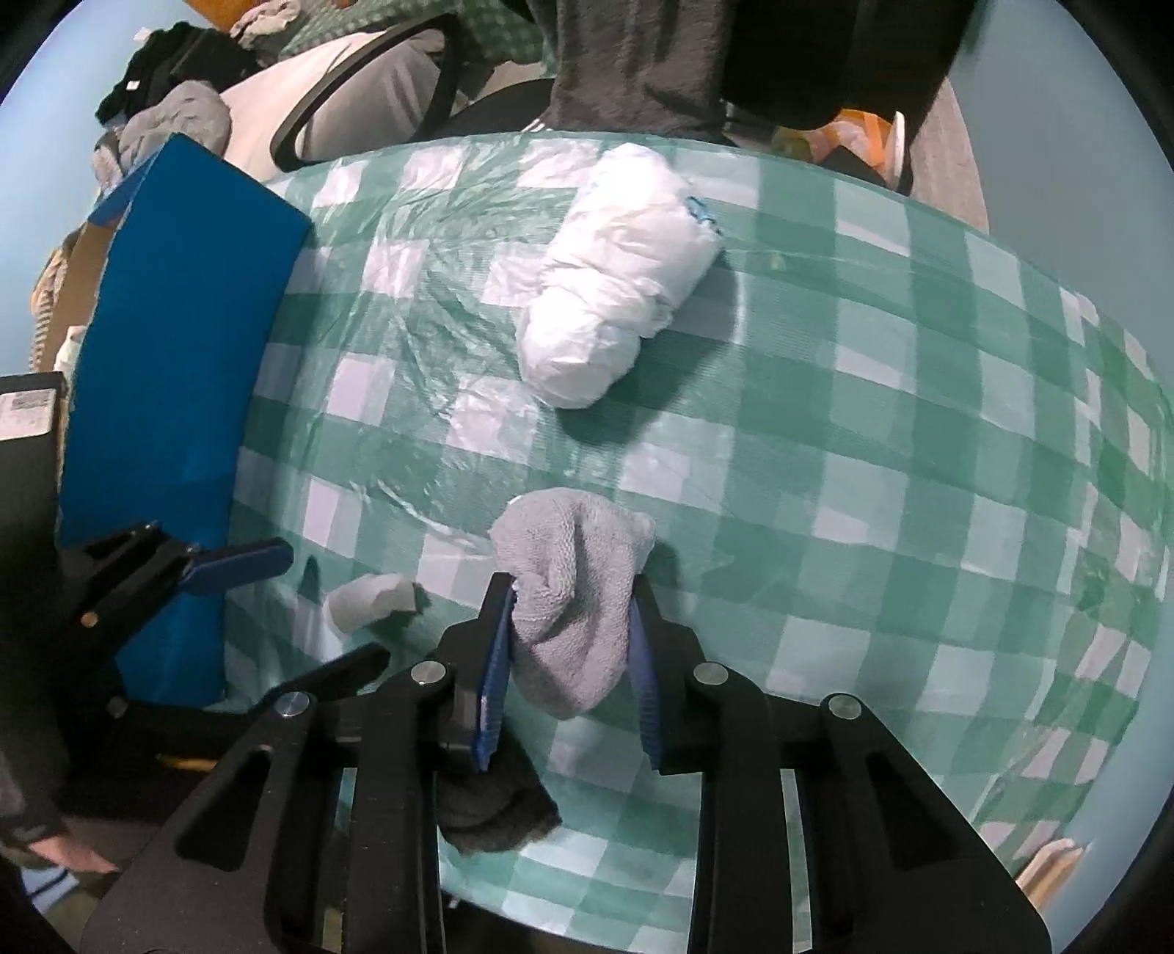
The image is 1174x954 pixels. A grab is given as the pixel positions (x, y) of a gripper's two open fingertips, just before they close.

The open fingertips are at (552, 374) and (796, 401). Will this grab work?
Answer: No

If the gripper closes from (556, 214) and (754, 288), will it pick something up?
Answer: Yes

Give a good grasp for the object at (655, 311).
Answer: [[533, 266], [734, 321]]

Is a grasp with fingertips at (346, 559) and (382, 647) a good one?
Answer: Yes

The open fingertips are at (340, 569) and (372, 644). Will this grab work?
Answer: Yes

